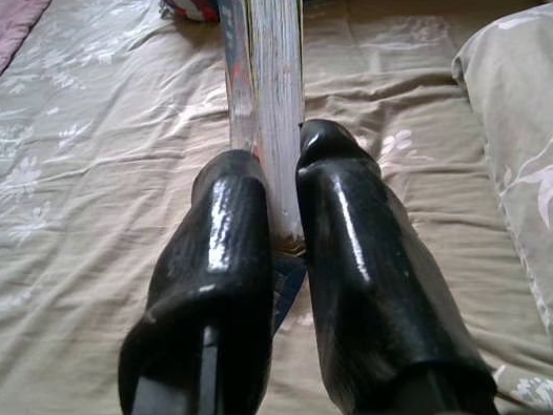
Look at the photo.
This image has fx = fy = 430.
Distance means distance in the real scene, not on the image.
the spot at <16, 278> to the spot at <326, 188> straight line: 56.4 centimeters.
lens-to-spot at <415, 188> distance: 50.5 centimeters.
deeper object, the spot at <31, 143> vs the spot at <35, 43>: The spot at <35, 43>.
